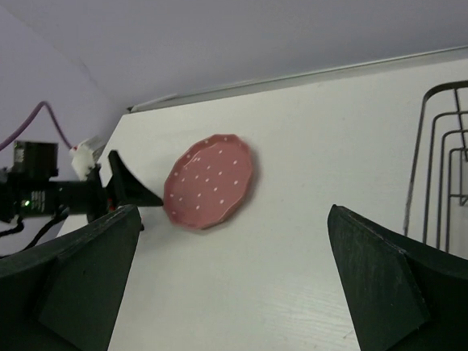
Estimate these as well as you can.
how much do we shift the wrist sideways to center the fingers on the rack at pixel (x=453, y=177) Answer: Right 26.5 cm
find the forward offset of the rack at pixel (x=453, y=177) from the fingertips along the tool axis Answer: 15.9 cm
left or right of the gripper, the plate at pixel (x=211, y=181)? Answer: Left
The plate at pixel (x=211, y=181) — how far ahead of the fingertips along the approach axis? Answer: 27.5 cm
